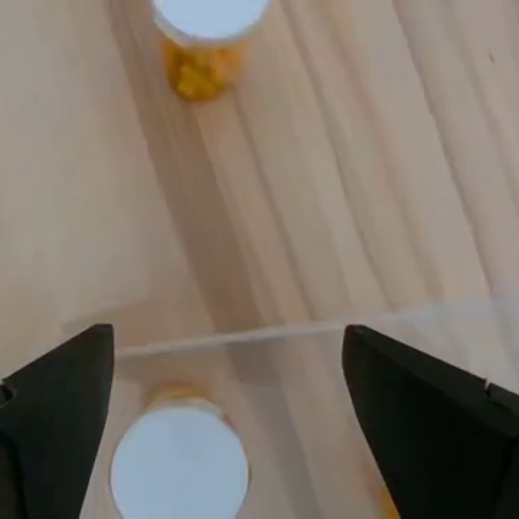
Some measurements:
Q: Whether the white-capped bottle at [180, 464] is to the gripper's right. Write 1 for yes and 0 for no.
A: 0
Q: How far back from the lens is the white-capped bottle at [180, 464]? Tell me briefly.
A: 152 millimeters from the camera.
Q: vertical gripper-frame offset to the white-capped bottle at [180, 464]? Tell me briefly.
A: You need 60 millimeters down.
